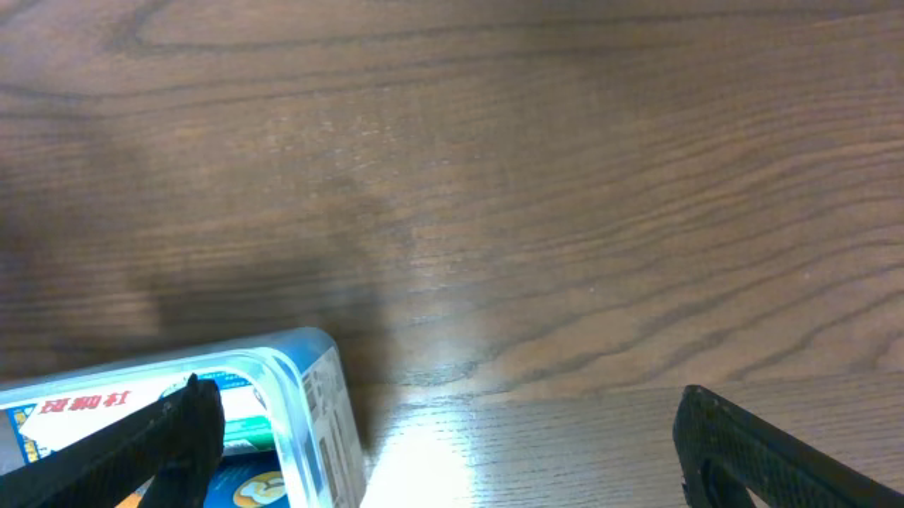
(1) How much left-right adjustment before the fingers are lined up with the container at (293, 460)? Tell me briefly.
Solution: From here, 6 cm left.
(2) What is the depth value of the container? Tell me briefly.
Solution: It's about 17 cm away.
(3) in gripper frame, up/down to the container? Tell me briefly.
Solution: Go 7 cm down.
